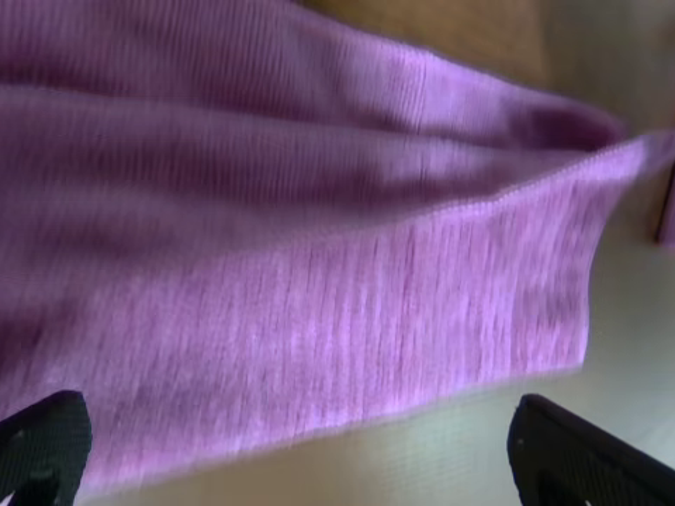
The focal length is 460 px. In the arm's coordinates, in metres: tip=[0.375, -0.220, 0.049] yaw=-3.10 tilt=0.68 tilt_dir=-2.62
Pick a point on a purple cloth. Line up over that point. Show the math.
Purple cloth: pixel (214, 215)
Where the gripper would land: (189, 341)
Offset right in the picture ≈ 0.010 m
Offset up in the picture ≈ 0.038 m
Picture right, in the arm's axes = (cos(yaw), sin(yaw)) = (cos(-3.10), sin(-3.10)) = (-0.999, -0.042)
Picture up, in the arm's axes = (-sin(yaw), cos(yaw)) = (0.042, -0.999)
Move = offset right × picture right + offset up × picture up = 0.010 × (-0.999, -0.042) + 0.038 × (0.042, -0.999) = (-0.008, -0.038) m
New position = tip + move = (0.375, -0.220) + (-0.008, -0.038) = (0.367, -0.258) m
Distance to move = √((-0.008)² + (-0.038)²) = 0.039 m
Lined up already (within 0.02 m)? 0.039 ≥ 0.02, so no
